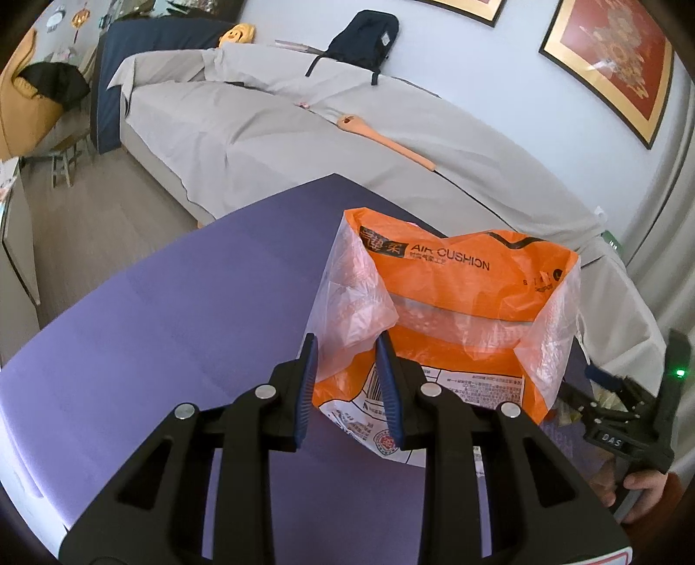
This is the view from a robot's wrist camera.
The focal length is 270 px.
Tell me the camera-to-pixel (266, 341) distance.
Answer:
That's 0.163 metres.
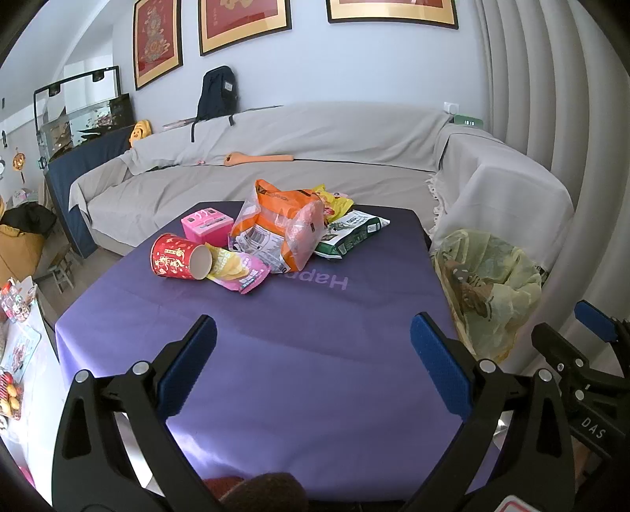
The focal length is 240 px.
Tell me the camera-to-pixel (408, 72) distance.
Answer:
That's 0.931 metres.
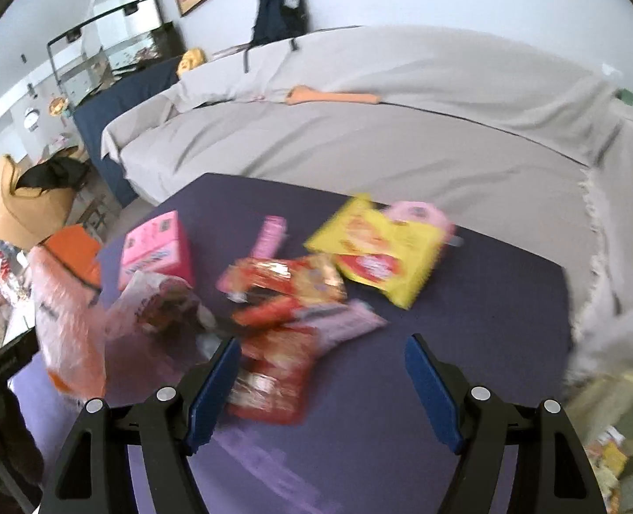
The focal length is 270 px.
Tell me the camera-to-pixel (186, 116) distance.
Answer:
That's 1.232 metres.
